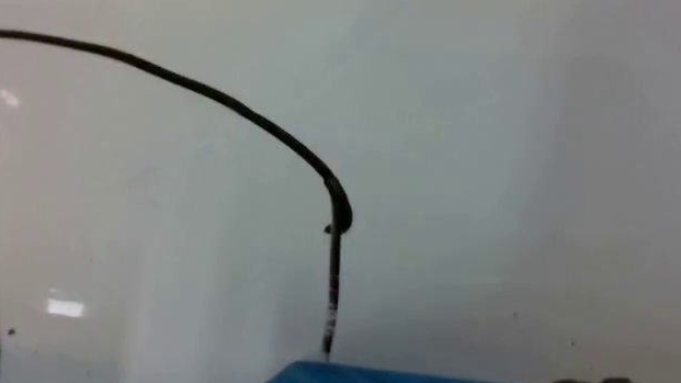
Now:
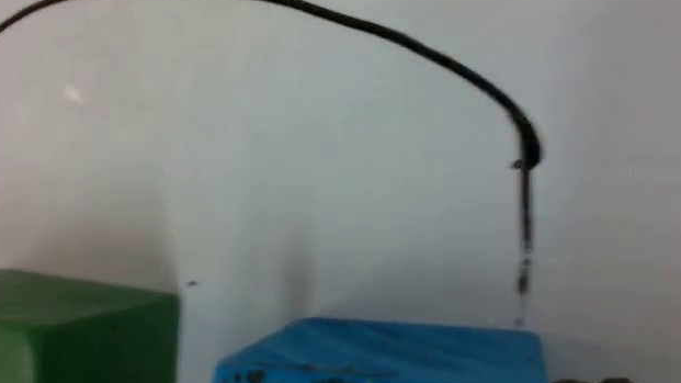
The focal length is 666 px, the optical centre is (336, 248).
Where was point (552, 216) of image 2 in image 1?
[359, 280]
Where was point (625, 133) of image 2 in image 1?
[426, 206]
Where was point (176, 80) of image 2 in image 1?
[12, 124]
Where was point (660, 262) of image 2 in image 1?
[452, 329]
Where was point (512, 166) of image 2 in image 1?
[326, 230]
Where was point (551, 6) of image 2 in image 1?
[365, 82]
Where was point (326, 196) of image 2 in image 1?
[152, 248]
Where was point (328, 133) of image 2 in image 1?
[157, 186]
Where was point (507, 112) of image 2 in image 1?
[323, 179]
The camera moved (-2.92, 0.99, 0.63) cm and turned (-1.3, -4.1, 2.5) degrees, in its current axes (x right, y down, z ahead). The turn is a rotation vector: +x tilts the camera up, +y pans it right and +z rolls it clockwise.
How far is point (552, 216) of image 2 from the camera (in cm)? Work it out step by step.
Match in image 1: (359, 280)
Lens distortion: small
Corrected for the turn = (359, 280) rotated by (1.3, 4.1, -2.5) degrees = (408, 263)
Parallax in x = 408 - 552 = -144 px
Pixels from centre = 408 - 336 = 72 px
Depth = (focal length · move right - pixels from centre · move ahead) / parallax = (666 · (-2.92) - 72 · 0.63) / (-144) = (-1944.72 - 45.36) / (-144) = -1990.08 / (-144) = 13.8 cm
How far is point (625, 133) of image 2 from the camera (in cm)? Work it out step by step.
Match in image 1: (426, 206)
Lens distortion: small
Corrected for the turn = (426, 206) rotated by (1.3, 4.1, -2.5) degrees = (473, 185)
Parallax in x = 473 - 625 = -152 px
Pixels from centre = 473 - 336 = 137 px
Depth = (focal length · move right - pixels from centre · move ahead) / parallax = (666 · (-2.92) - 137 · 0.63) / (-152) = (-1944.72 - 86.31) / (-152) = -2031.03 / (-152) = 13.4 cm
